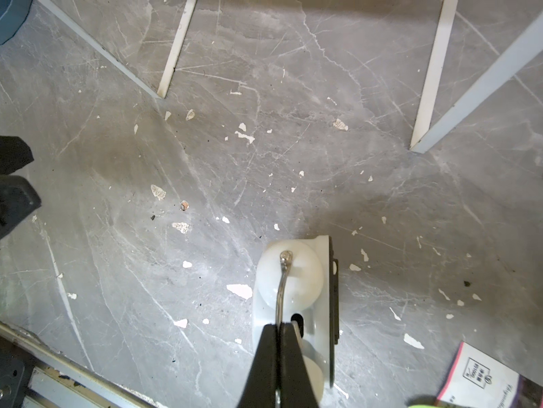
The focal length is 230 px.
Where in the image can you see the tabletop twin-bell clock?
(301, 282)

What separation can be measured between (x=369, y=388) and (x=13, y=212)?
0.842 feet

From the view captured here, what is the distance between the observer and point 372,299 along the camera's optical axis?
0.658 ft

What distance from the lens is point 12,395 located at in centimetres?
24.7

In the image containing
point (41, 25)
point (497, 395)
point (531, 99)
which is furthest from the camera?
point (41, 25)

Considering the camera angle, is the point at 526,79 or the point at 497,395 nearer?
the point at 497,395

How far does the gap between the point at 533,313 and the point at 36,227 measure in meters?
0.513

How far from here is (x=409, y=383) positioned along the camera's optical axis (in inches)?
7.35

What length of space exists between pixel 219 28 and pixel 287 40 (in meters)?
0.087

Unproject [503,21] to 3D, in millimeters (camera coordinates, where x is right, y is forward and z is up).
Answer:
(216, 211, 159)

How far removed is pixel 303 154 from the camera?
0.232 m

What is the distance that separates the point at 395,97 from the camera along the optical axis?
22.1cm

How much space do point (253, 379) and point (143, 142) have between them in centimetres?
27.8

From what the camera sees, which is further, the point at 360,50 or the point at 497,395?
the point at 360,50

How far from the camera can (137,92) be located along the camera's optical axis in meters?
0.285

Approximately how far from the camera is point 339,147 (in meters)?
0.225

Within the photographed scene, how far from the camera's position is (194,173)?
253 millimetres

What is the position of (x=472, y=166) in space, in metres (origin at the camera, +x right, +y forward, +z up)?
(0.176, 0.199, 0.031)
